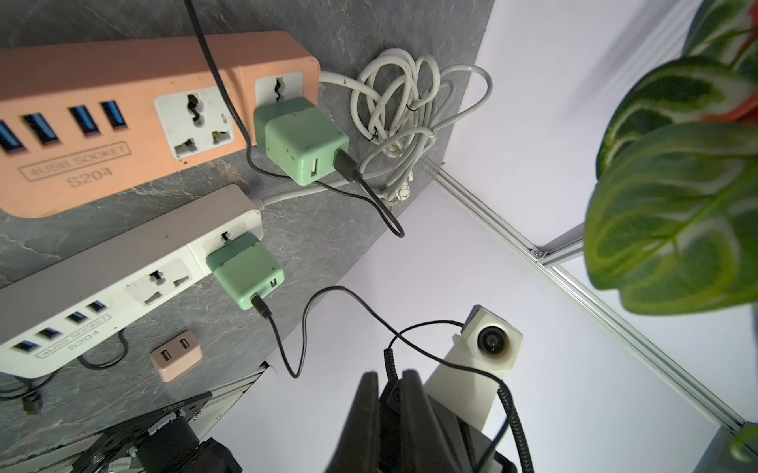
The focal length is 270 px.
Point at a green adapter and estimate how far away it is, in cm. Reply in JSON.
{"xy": [298, 136], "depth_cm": 15.5}
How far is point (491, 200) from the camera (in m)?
0.78
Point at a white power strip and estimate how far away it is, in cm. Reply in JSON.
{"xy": [77, 301], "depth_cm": 15.3}
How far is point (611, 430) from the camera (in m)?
0.67
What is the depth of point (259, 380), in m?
0.70
